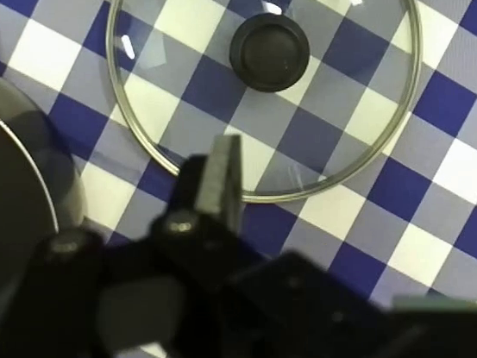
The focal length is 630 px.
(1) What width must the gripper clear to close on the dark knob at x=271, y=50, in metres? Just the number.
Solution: 0.059
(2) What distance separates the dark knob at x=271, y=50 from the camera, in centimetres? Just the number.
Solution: 46.1
